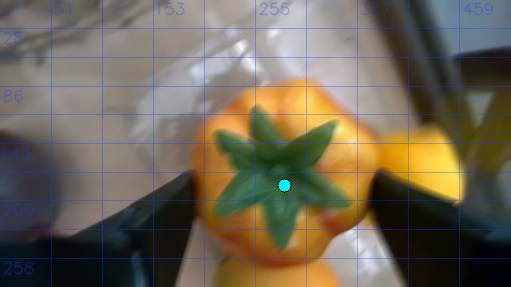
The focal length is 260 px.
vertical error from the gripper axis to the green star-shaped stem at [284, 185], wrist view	up: 9 millimetres
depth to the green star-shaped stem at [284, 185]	93 millimetres
